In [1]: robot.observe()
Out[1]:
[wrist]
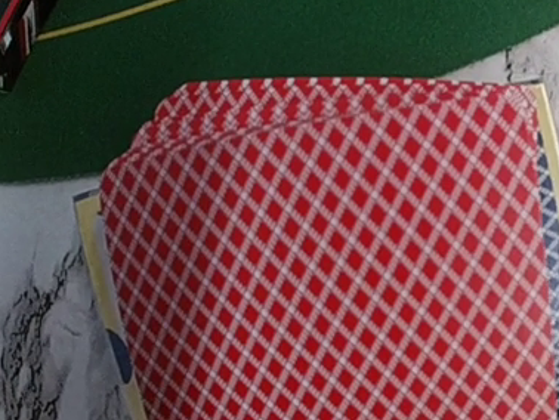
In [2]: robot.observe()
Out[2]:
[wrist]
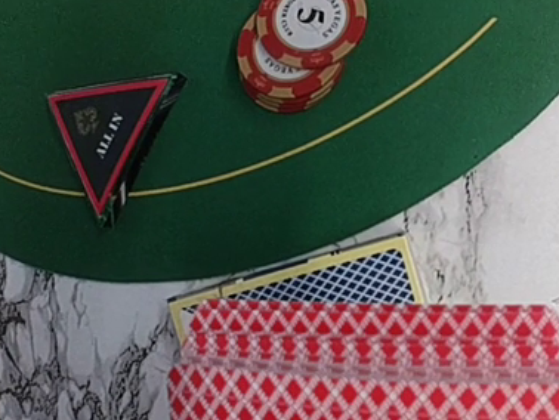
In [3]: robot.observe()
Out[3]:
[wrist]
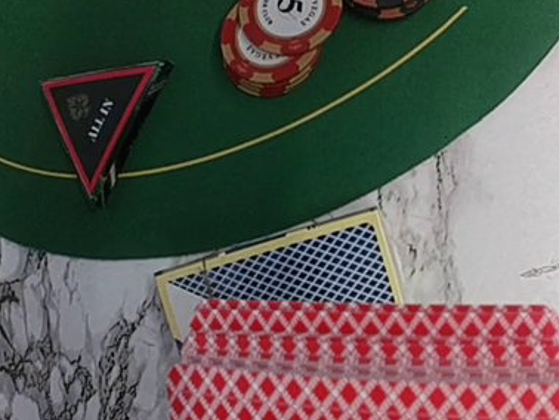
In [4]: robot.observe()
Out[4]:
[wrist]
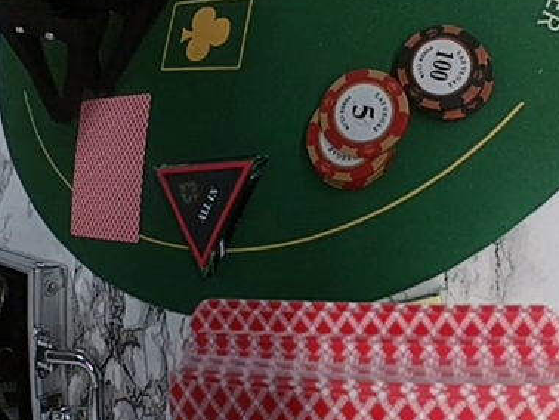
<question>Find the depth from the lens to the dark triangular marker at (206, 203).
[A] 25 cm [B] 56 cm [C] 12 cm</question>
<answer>[A] 25 cm</answer>
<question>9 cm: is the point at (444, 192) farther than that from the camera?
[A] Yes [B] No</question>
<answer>[A] Yes</answer>
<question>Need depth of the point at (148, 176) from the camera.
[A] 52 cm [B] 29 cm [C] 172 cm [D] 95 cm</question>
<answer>[B] 29 cm</answer>
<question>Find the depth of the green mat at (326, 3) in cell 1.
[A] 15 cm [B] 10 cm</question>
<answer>[B] 10 cm</answer>
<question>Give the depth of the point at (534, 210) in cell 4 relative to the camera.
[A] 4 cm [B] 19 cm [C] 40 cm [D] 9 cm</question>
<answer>[B] 19 cm</answer>
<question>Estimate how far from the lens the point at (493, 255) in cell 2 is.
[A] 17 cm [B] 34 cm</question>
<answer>[A] 17 cm</answer>
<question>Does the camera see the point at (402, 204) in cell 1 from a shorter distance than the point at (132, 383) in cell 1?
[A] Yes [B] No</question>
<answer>[A] Yes</answer>
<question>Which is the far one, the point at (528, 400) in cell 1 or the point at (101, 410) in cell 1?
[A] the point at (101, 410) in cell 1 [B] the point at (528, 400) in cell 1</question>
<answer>[A] the point at (101, 410) in cell 1</answer>
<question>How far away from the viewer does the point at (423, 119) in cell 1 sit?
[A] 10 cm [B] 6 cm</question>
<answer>[B] 6 cm</answer>
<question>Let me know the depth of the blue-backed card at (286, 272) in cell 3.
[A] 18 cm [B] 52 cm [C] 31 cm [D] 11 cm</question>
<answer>[A] 18 cm</answer>
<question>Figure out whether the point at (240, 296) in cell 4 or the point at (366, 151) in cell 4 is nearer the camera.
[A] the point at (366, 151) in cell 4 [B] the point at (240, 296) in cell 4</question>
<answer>[A] the point at (366, 151) in cell 4</answer>
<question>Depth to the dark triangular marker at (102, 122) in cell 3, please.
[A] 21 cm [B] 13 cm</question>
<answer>[A] 21 cm</answer>
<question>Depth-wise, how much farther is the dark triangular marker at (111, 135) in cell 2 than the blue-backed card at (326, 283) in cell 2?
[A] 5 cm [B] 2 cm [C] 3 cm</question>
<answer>[C] 3 cm</answer>
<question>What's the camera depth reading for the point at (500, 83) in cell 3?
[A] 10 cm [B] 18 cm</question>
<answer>[B] 18 cm</answer>
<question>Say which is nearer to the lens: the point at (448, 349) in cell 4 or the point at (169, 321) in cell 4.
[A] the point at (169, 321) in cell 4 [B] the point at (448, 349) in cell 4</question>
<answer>[B] the point at (448, 349) in cell 4</answer>
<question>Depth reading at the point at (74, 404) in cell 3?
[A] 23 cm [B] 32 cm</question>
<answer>[A] 23 cm</answer>
